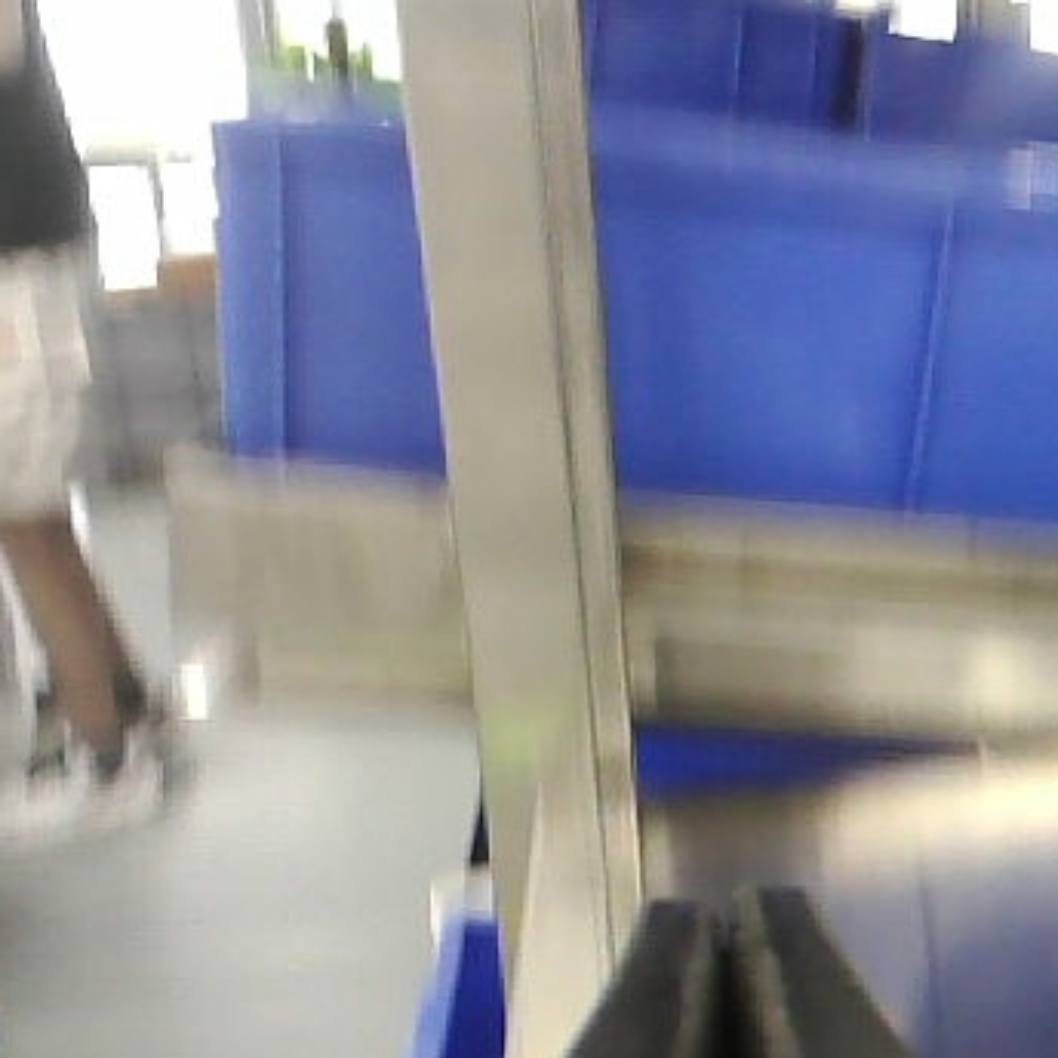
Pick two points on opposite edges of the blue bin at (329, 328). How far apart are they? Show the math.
Actual size ≈ 15.0 cm
Opposite edges: (322, 124), (334, 459)
Size in the image = sqrt((334 - 322)^2 + (459 - 124)^2) = 335 px
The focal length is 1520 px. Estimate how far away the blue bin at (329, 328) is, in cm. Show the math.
Distance from the camera = focal length * actual size / size in the image = 1520 * 15.0 / 335 = 68.1 cm
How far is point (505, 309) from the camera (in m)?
0.590
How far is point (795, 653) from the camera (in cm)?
64.4
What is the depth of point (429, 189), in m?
0.576
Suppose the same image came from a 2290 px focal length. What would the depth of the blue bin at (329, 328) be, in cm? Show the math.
Distance from the camera = focal length * actual size / size in the image = 2290 * 15.0 / 335 = 102.5 cm
